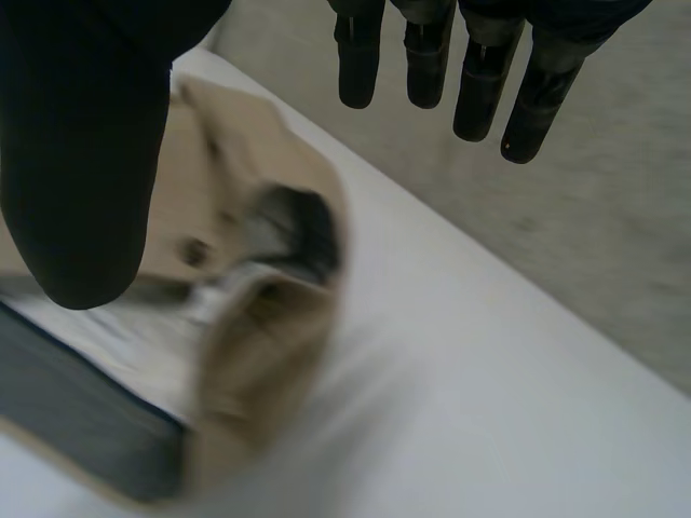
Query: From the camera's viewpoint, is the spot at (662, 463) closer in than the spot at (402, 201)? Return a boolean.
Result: True
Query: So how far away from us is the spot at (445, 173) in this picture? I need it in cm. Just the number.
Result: 73.7
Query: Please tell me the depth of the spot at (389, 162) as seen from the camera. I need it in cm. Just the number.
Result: 79.0
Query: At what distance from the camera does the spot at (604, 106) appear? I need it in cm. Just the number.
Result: 59.7
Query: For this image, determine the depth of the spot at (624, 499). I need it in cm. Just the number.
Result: 40.1
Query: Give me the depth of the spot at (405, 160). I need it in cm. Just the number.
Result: 77.2
